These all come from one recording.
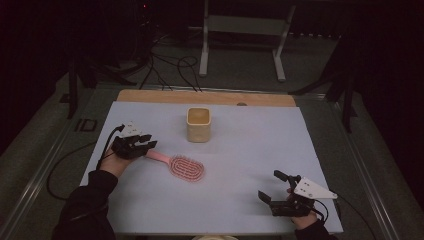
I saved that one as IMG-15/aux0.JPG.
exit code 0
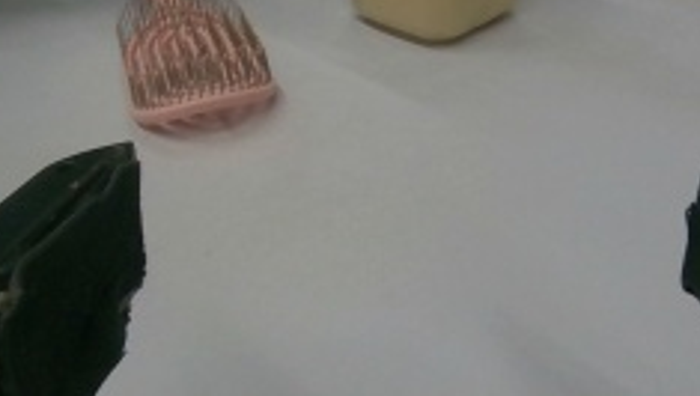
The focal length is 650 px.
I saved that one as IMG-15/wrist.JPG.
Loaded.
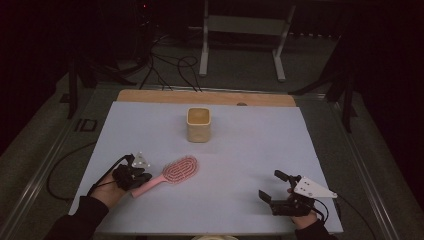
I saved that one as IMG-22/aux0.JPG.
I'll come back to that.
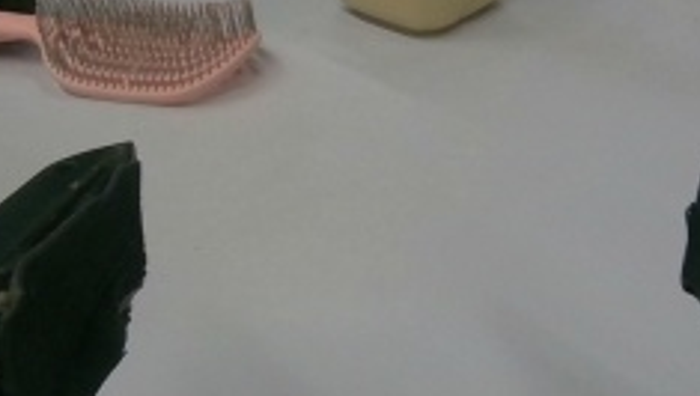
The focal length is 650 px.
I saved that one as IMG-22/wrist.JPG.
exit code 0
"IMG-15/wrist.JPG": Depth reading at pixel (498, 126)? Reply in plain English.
Somewhere near 29.4 cm.
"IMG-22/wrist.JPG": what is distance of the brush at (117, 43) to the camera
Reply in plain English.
It's 33.8 cm away.
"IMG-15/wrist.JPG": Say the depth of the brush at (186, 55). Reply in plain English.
It's 33.2 cm away.
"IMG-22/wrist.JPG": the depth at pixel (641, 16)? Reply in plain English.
Roughly 36.4 cm.
